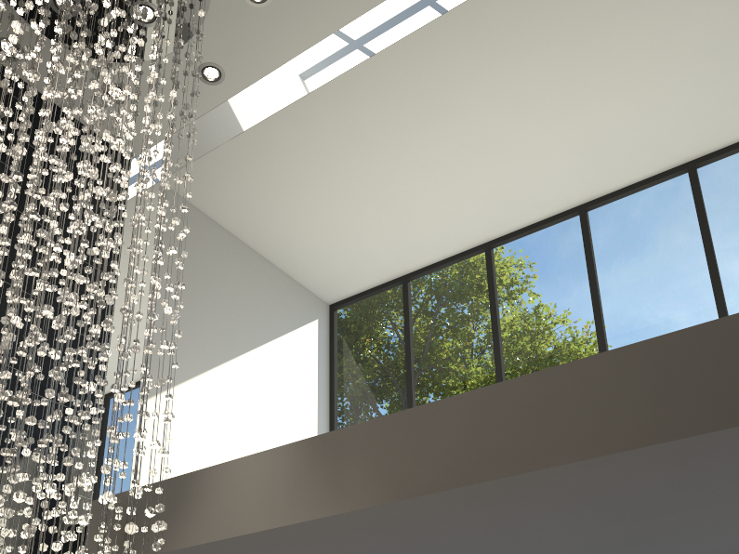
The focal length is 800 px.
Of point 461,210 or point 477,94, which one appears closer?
point 477,94

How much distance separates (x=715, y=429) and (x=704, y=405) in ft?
0.39

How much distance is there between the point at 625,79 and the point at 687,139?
874 millimetres

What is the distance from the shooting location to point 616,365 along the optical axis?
369cm

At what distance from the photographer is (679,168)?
6.75 meters

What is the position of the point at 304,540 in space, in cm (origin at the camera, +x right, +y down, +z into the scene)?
(-38, 156, 458)

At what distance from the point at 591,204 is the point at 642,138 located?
725 millimetres

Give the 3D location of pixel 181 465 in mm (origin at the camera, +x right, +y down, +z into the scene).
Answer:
(-1385, 1366, 5721)

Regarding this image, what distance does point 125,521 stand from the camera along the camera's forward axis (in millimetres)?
5089

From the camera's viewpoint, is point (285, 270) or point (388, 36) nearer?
point (388, 36)

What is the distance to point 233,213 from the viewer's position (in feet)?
23.2

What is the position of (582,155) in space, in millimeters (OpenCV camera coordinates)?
(1640, -901, 6636)

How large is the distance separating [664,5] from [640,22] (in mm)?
165

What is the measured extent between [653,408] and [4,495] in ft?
9.74

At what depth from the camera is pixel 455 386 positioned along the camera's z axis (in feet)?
22.9

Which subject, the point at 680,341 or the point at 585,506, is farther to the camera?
the point at 585,506

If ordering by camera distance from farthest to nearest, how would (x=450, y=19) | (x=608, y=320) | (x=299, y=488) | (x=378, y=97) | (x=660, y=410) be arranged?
(x=608, y=320), (x=378, y=97), (x=450, y=19), (x=299, y=488), (x=660, y=410)

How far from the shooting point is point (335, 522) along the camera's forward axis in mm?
4289

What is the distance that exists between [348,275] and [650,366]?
454 centimetres

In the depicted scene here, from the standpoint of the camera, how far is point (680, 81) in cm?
606

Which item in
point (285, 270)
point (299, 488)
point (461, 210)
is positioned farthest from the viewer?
point (285, 270)

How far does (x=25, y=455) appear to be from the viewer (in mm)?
2970

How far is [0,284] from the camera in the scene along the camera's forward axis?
336cm
